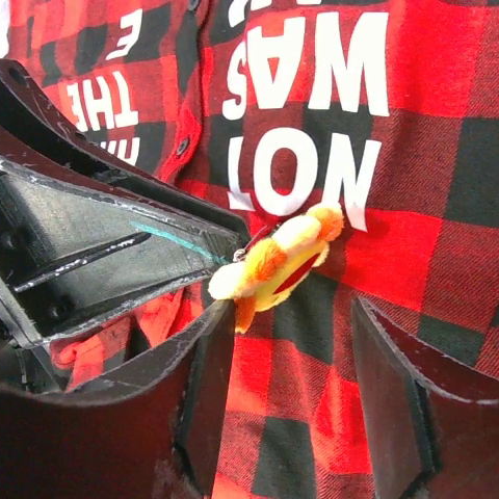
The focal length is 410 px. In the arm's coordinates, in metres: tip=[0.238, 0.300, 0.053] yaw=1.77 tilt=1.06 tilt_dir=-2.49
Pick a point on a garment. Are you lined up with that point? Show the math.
Garment: at (465, 125)
Going straight down, the gripper lands at: (341, 300)
Gap right in the picture ≈ 0.052 m
Gap up in the picture ≈ 0.065 m
Picture right, in the arm's axes = (cos(yaw), sin(yaw)) = (cos(1.77), sin(1.77)) = (-0.198, 0.980)
Picture up, in the arm's axes = (-sin(yaw), cos(yaw)) = (-0.980, -0.198)
Move = gap right × picture right + gap up × picture up = 0.052 × (-0.198, 0.980) + 0.065 × (-0.980, -0.198) = (-0.074, 0.038) m
Goal = tip + move = (0.238, 0.300) + (-0.074, 0.038) = (0.164, 0.338) m
Distance to move = √((-0.074)² + 0.038²) = 0.083 m
Lined up (within 0.02 m)? 0.083 ≥ 0.02, so no
